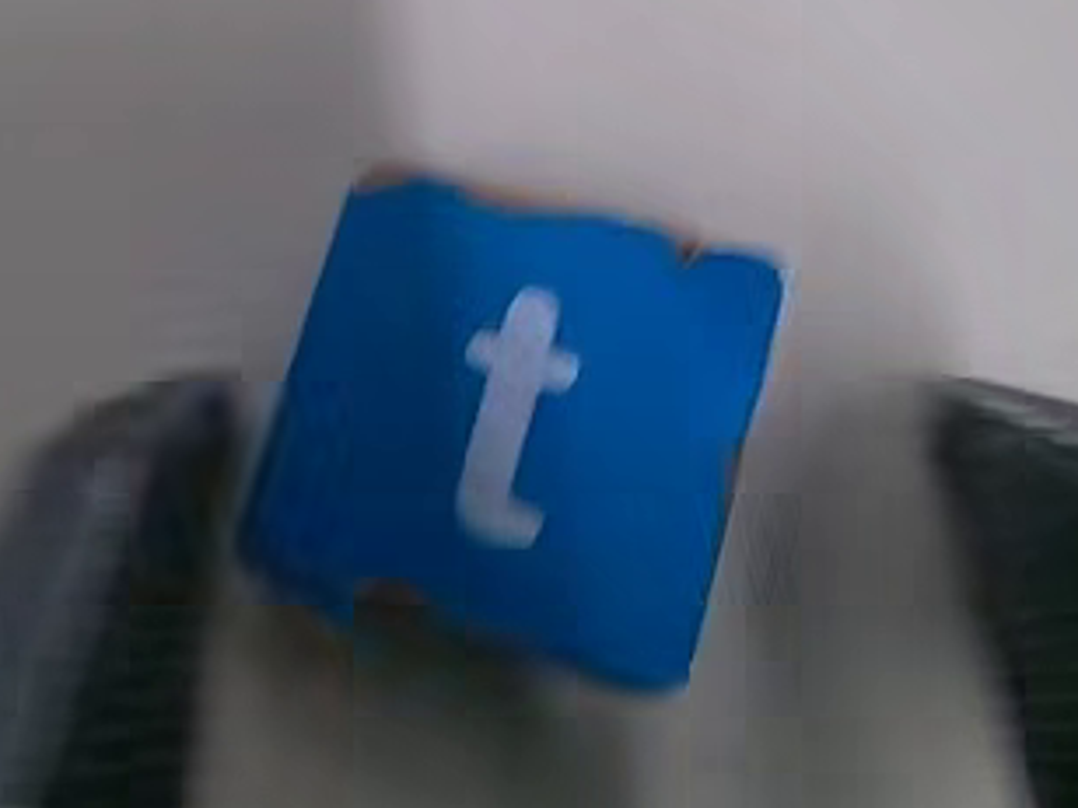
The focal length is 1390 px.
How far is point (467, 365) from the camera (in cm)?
9.9
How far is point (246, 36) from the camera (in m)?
0.12
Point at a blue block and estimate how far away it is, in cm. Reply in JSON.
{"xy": [519, 393], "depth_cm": 9.8}
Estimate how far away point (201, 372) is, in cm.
10.6
